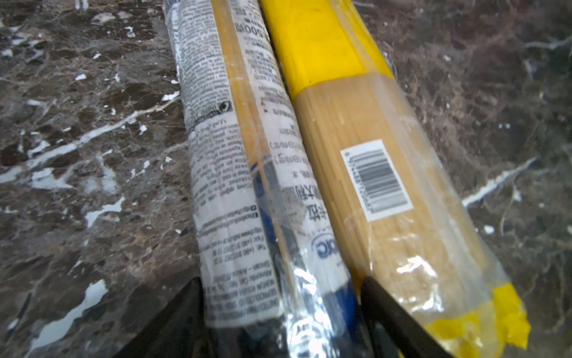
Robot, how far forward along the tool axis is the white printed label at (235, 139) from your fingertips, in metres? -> around 0.030 metres
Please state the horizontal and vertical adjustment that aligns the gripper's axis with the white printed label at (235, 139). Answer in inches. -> 0.8 inches left, 2.3 inches up
